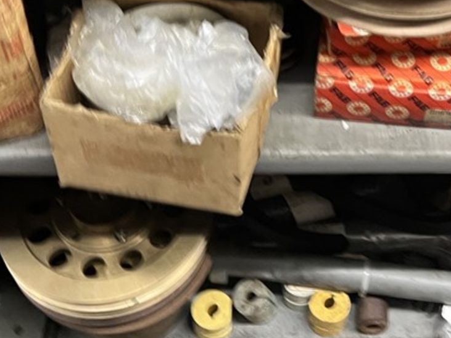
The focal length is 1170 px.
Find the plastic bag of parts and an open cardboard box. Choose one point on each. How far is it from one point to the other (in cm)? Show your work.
Plastic bag of parts: at (166, 69), depth ≈ 120.3 cm
Open cardboard box: at (160, 146), depth ≈ 119.8 cm
Difference in the image plane ≈ 7.9 cm
Depth difference = 120.3 - 119.8 = 0.5 cm
Total distance = √(difference in the image plane² + depth difference²) = √(7.9² + 0.5²) = 7.9 cm
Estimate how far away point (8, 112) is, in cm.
126.8
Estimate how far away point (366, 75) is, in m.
1.289
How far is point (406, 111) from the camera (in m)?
1.324
